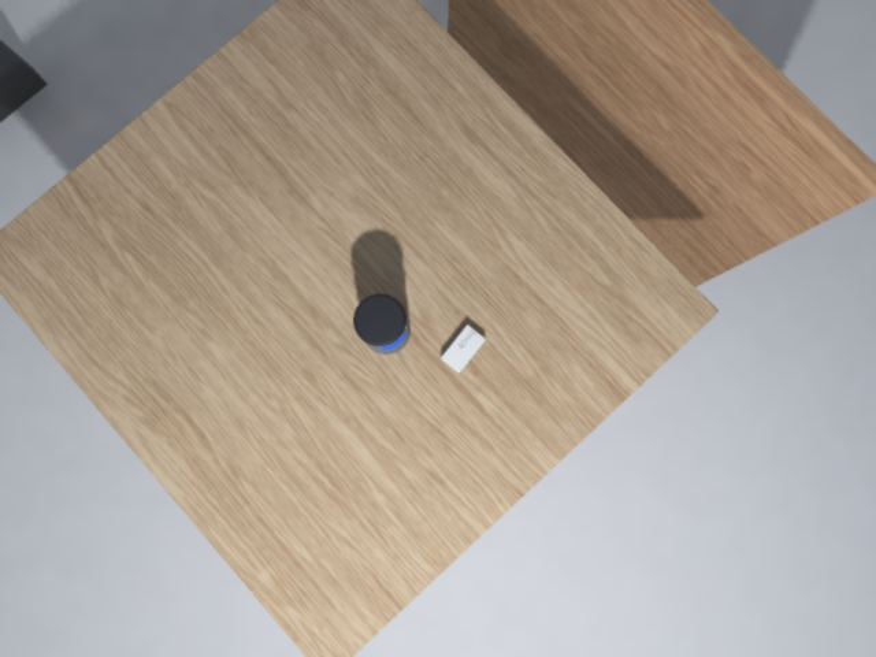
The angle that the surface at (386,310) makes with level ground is 0°.
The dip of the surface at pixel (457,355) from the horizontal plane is 0°.
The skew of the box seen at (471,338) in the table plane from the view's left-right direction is 51°.
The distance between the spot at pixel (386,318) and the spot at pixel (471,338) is 15 centimeters.
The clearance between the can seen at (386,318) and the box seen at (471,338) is 5 centimeters.
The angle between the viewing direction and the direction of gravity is 7°.
